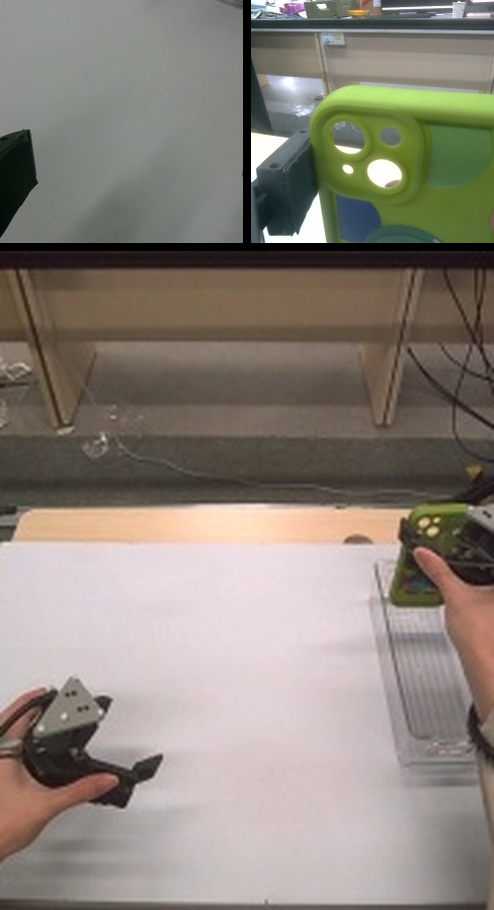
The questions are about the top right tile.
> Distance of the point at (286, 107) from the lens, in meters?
2.066
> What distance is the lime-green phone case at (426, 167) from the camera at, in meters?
0.076
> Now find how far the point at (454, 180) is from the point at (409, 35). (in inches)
56.2
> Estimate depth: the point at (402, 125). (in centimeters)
7.2
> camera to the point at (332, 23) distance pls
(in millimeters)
1013
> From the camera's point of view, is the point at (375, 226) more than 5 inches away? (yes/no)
no
